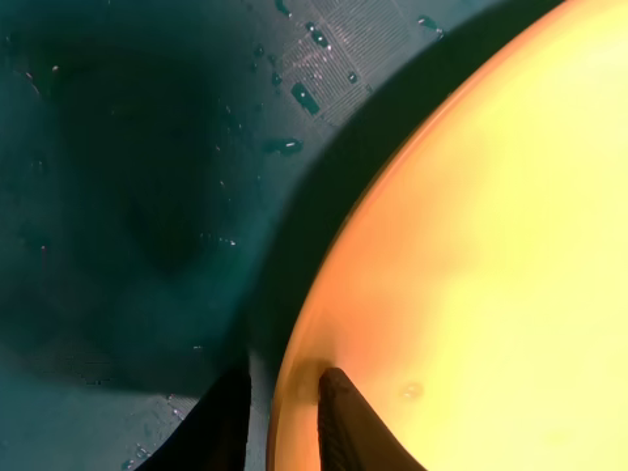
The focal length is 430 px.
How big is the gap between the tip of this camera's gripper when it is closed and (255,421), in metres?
0.01

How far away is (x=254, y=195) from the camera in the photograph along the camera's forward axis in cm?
8.3

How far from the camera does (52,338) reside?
83 millimetres

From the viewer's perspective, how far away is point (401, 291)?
0.311 ft

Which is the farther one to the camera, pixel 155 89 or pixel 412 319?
pixel 412 319

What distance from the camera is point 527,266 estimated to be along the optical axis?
0.328 ft

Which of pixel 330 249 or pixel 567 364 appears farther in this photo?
pixel 567 364

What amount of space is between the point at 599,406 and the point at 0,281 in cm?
14.7

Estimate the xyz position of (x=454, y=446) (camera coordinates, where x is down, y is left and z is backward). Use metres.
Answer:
(0.054, -0.036, -0.110)

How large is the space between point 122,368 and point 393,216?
66 mm

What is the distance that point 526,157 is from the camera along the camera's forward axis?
9.2 centimetres

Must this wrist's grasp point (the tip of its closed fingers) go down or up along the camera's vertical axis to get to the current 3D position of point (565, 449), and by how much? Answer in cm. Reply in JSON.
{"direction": "down", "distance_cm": 2.4}

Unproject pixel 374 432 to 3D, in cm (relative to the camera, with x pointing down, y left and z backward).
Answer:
(3.0, -0.9, -6.5)

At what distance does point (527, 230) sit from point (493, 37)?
42 millimetres

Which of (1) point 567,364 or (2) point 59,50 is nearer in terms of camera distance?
(2) point 59,50

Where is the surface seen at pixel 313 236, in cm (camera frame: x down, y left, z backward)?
(0.0, 0.0, -8.9)

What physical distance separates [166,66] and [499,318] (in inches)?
3.54

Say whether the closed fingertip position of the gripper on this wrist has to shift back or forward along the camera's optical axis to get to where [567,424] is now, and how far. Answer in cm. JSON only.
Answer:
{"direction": "forward", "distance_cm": 2.2}

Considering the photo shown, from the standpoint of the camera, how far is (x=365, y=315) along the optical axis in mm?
94

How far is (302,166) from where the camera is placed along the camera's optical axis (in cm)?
8.4

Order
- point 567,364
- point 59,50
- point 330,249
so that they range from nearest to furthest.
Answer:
point 59,50, point 330,249, point 567,364

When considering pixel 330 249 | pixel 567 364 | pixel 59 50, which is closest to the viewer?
pixel 59 50

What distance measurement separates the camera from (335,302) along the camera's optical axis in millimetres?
92

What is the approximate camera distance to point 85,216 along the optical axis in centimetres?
7.8

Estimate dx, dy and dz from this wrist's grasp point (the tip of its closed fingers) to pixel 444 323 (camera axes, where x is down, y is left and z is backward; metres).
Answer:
(-0.014, -0.037, -0.005)

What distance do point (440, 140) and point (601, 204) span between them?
0.04 metres
